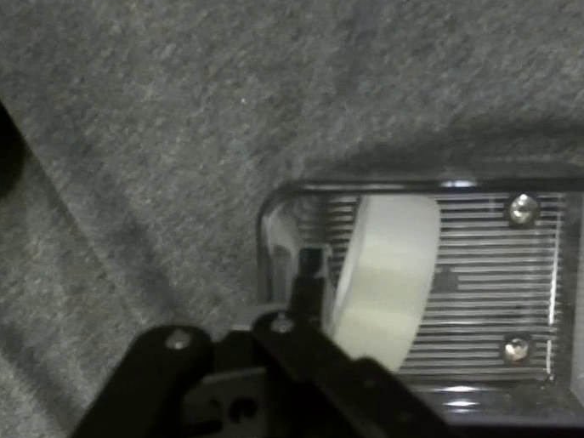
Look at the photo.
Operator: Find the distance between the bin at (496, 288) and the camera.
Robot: 20.3 cm
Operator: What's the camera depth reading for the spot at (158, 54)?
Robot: 20.8 cm
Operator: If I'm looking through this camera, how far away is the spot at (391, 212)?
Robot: 19.1 cm
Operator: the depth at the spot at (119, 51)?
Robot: 21.0 cm
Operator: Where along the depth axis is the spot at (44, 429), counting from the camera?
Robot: 25.3 cm
